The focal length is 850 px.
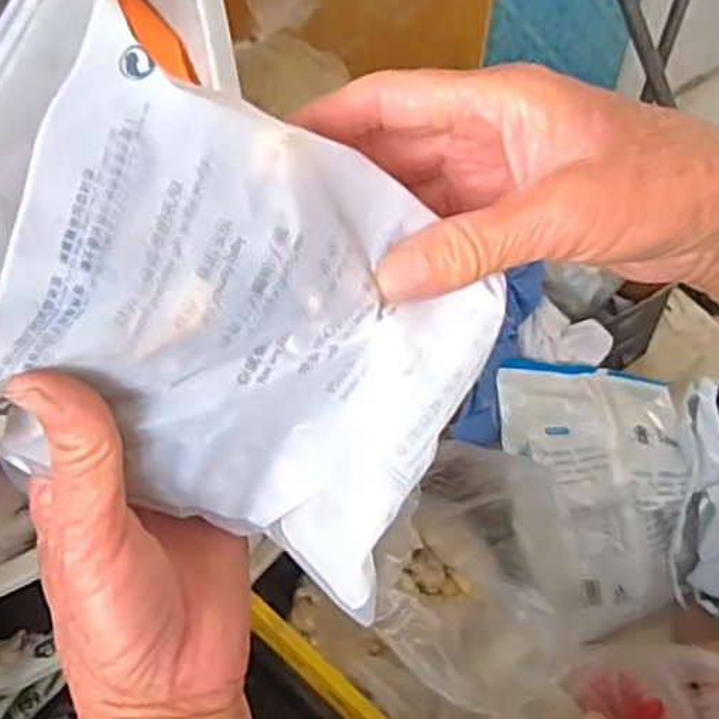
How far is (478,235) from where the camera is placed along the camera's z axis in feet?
0.858

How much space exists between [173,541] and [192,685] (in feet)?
0.160

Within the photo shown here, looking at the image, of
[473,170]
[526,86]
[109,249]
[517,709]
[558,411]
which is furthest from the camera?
[558,411]

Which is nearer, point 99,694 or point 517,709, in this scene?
point 99,694

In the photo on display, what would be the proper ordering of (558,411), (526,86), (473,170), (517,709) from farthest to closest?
1. (558,411)
2. (517,709)
3. (473,170)
4. (526,86)

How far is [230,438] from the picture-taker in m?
0.274

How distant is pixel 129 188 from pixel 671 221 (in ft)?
0.526

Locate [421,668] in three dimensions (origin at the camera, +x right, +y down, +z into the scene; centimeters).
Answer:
(4.0, 20.7, 56.4)

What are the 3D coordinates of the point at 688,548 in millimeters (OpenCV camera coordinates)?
(279, 162, 738)

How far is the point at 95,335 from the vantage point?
0.235 m

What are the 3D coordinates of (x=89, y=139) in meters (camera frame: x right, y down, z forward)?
(-0.077, -0.062, 0.239)

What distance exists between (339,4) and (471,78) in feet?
1.891

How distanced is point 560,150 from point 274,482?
142 millimetres

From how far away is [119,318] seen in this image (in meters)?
0.236

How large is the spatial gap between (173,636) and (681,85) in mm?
1497

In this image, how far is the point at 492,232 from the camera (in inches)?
10.28

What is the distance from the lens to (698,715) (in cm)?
74.7

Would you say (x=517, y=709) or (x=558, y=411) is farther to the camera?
(x=558, y=411)

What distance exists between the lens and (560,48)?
43.13 inches

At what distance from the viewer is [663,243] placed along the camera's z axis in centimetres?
26.4

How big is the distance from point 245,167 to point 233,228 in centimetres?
1.8

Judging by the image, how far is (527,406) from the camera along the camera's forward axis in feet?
2.719

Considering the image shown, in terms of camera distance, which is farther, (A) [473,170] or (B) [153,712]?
(A) [473,170]
